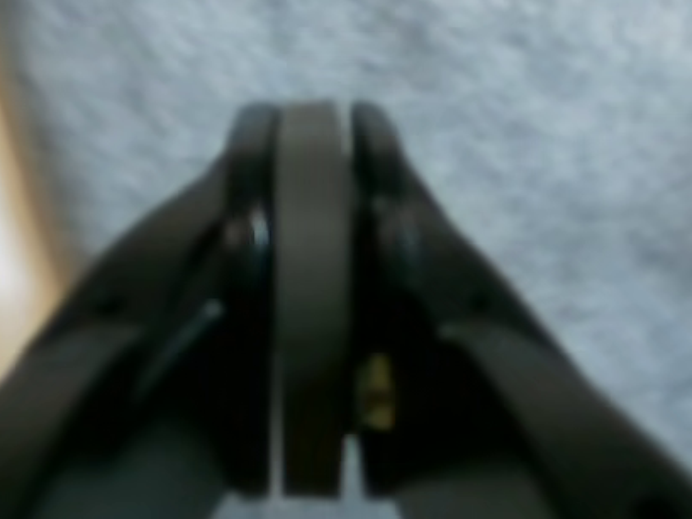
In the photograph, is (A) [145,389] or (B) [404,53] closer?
(A) [145,389]

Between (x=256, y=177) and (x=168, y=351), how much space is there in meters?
0.028

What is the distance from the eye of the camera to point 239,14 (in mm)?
190

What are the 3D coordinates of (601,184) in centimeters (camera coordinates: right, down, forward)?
(5.5, -1.7, 20.2)

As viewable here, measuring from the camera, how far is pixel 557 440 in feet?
0.235

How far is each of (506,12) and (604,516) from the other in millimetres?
156

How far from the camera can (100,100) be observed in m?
0.178

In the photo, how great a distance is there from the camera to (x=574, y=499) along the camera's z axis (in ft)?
0.217

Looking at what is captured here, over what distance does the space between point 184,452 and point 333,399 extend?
0.056ft

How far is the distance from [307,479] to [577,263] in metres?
0.114

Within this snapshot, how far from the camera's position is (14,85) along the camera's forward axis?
0.174 m

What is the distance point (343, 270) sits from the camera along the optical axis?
9.9 cm

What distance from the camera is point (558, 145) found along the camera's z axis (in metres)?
0.201

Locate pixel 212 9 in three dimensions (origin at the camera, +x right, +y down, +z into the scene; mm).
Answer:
(-28, -52, 189)

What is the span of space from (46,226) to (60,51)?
0.116 feet

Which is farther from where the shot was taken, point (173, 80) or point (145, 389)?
point (173, 80)

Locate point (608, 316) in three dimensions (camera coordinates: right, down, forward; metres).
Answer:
(0.056, 0.012, 0.201)

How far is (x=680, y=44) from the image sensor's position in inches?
8.23

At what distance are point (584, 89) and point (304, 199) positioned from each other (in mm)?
120

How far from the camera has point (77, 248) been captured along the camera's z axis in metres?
0.172
